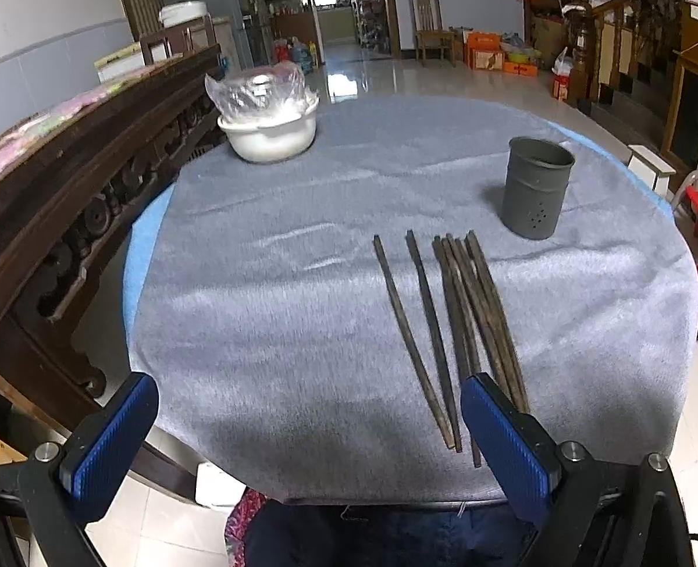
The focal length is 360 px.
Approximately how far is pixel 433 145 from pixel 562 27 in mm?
4257

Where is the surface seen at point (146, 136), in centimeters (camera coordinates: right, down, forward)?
(-34.6, -25.7, 50.9)

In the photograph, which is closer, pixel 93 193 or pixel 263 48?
pixel 93 193

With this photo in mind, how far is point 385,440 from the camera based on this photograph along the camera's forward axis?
231 mm

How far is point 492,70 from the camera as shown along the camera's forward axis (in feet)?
10.732

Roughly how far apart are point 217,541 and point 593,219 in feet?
3.039

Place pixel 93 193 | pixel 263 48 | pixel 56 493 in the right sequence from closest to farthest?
pixel 56 493 → pixel 93 193 → pixel 263 48

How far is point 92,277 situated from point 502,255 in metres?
0.516

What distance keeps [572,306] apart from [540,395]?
0.111 meters

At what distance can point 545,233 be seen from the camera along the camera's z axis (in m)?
0.372

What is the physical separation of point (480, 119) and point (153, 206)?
639 mm

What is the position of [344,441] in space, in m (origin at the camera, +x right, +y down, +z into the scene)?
(-0.001, 0.110, 0.233)

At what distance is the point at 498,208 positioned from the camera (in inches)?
16.76

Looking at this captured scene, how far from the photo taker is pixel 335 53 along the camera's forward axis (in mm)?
4079

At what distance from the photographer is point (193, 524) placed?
2.090ft

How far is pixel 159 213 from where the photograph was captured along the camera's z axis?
48.0 cm

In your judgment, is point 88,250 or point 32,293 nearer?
point 32,293

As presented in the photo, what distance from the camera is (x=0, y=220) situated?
9.04 inches

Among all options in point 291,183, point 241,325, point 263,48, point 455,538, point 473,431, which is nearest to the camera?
point 473,431

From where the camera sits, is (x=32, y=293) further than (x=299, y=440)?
Yes

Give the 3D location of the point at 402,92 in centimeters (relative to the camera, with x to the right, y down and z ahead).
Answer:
(50.0, -161.9, 272.2)

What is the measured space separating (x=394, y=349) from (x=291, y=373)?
86 mm

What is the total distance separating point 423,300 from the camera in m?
0.324
